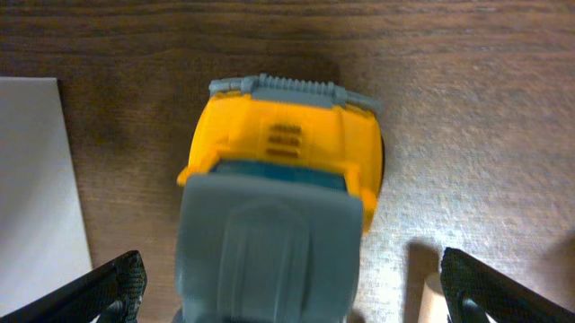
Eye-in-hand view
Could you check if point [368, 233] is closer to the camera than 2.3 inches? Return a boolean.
false

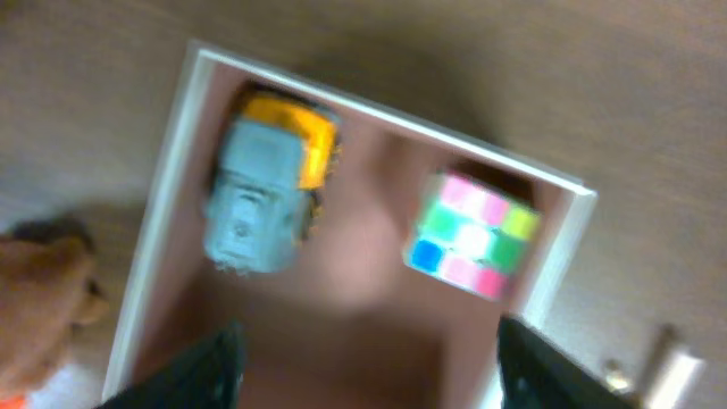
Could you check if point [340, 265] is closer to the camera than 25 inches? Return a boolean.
true

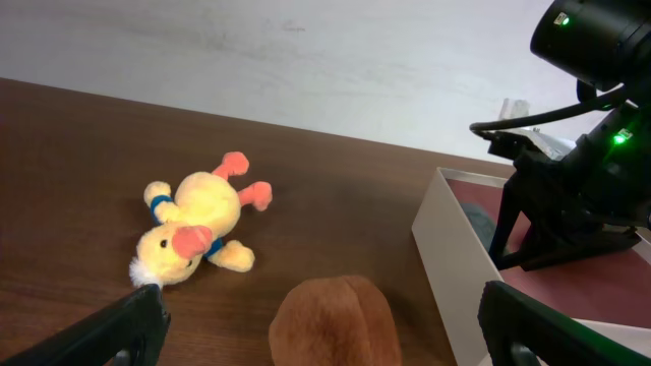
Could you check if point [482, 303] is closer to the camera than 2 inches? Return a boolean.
false

